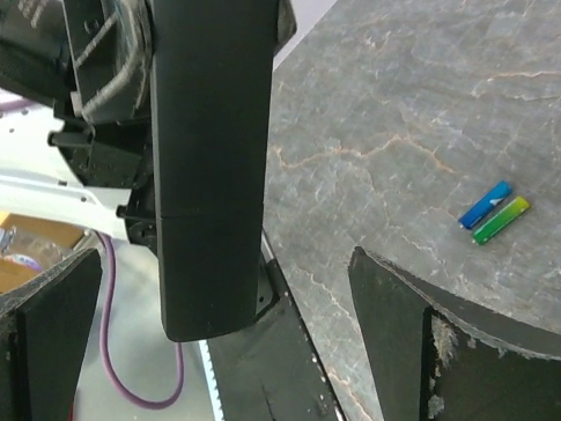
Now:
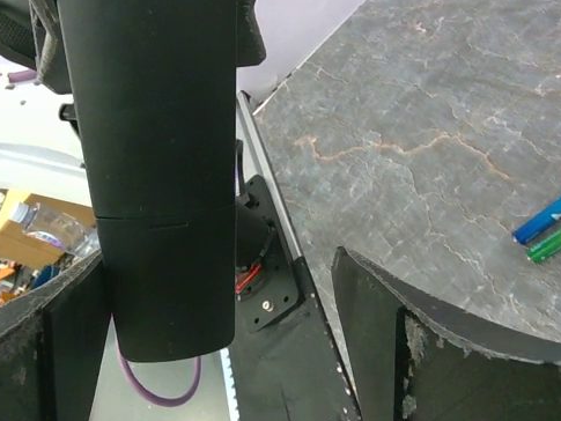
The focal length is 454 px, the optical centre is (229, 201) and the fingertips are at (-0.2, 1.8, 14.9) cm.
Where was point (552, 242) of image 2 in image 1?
[492, 224]
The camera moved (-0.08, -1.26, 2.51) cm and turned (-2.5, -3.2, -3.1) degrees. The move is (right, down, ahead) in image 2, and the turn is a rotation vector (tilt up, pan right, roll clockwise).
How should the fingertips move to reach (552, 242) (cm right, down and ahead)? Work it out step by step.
Same point in image 1: (492, 224)
Lens distortion: small
With the camera's turn undone = (492, 224) rotated by (2.5, 3.2, 3.1) degrees = (525, 220)
Parallax in x = 525 - 552 = -27 px
Pixels from centre = 525 - 229 = 296 px
Depth = (focal length × move right - pixels from centre × move ahead) / parallax = (454 × (-0.08) - 296 × 2.51) / (-27) = (-36.32 - 742.96) / (-27) = -779.28 / (-27) = 28.9 cm
Right of the camera ≈ 20.9 cm
Down from the camera ≈ 2.6 cm
Offset = (right, down, depth) - fingertips = (20.9, 2.6, 28.9) - (-0.2, 1.8, 14.9) = (21.1, 0.8, 14.0) cm
Is that point where the fingertips would close? no
